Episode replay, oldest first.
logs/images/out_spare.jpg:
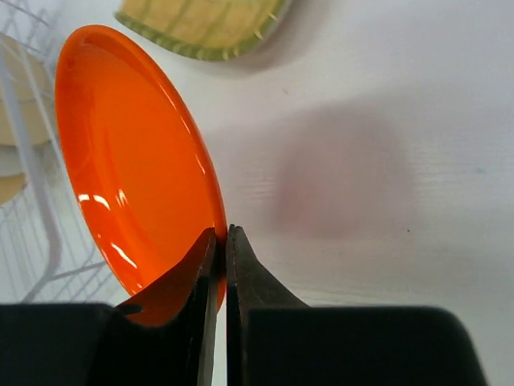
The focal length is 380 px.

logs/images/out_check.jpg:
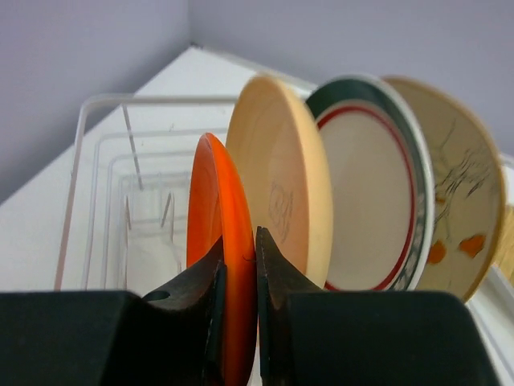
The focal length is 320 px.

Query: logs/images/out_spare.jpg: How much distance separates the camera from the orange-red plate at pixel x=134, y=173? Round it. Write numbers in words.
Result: Twenty centimetres
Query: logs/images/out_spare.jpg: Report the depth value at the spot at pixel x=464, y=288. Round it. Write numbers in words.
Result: Twenty-two centimetres
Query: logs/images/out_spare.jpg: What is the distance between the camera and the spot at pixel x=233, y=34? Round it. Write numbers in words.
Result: Twenty-nine centimetres
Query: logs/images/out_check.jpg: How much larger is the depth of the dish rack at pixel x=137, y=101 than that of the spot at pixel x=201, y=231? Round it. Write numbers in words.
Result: Seven centimetres
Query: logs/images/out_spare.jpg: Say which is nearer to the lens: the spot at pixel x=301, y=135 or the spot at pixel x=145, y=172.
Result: The spot at pixel x=145, y=172
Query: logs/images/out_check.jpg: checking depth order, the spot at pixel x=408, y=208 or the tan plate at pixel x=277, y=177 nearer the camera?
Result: The spot at pixel x=408, y=208
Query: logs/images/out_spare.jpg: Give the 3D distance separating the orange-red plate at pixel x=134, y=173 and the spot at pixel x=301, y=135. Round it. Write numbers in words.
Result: Thirteen centimetres
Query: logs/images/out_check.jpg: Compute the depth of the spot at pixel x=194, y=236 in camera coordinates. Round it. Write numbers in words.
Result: Twenty-three centimetres
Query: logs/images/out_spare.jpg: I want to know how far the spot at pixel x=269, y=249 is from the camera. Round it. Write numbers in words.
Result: Twenty-nine centimetres
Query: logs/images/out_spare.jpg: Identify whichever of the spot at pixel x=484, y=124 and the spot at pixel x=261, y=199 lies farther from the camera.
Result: The spot at pixel x=261, y=199
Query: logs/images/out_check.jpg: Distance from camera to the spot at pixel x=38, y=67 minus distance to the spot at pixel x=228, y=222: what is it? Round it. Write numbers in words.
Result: Twenty-three centimetres
